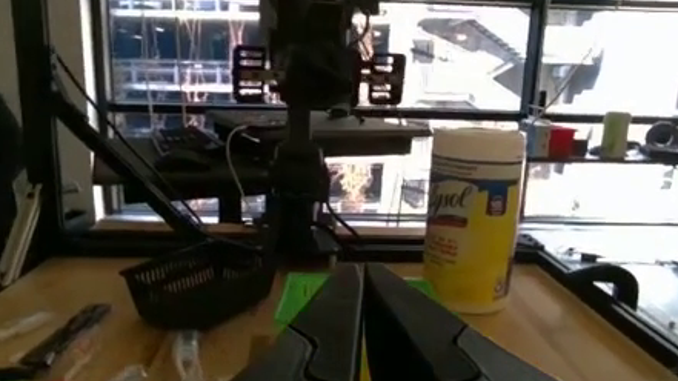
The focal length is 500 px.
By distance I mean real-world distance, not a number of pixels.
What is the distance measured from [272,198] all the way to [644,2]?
3.709 metres

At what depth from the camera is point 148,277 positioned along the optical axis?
1.823ft

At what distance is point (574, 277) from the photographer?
0.658m

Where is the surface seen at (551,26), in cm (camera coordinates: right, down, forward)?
(145.6, -112.5, 349.3)

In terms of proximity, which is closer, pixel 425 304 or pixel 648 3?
pixel 425 304

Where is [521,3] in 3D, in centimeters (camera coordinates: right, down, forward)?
(124.2, -127.0, 345.2)

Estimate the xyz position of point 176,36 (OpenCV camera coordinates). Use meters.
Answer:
(-1.074, -1.015, 3.252)

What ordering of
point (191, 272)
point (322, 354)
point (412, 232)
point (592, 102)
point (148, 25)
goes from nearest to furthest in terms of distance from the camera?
point (322, 354) < point (191, 272) < point (412, 232) < point (148, 25) < point (592, 102)

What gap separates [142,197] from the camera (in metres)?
0.720

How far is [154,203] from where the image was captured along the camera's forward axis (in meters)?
0.717

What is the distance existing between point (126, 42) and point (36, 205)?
294.5 cm

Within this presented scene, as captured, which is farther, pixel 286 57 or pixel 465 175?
pixel 465 175

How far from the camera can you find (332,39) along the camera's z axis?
1.697 feet

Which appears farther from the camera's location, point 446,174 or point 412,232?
point 412,232

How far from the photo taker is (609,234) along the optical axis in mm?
3512

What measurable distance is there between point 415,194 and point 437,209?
8.745 ft

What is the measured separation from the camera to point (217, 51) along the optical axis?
3.259 m

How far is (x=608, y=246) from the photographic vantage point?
3297mm

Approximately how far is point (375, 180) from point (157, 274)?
2696 millimetres

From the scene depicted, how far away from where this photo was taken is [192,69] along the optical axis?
3297 millimetres

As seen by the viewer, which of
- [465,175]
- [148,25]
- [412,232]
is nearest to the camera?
[465,175]

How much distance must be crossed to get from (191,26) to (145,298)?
10.021 ft

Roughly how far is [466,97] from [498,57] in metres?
0.348
